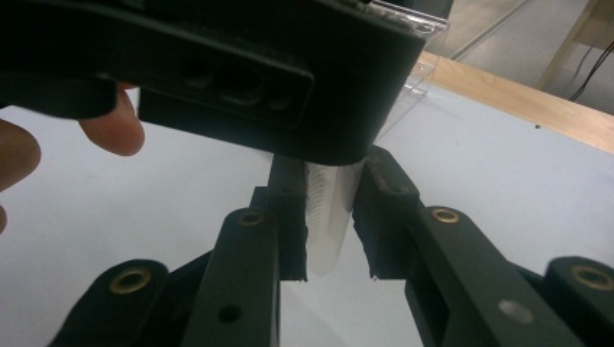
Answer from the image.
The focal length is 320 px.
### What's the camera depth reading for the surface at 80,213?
About 22.6 cm.

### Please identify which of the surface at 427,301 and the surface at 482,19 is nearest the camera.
The surface at 427,301, I think.

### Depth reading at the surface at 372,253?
Its depth is about 8.6 cm.

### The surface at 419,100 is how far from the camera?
31.1 cm.

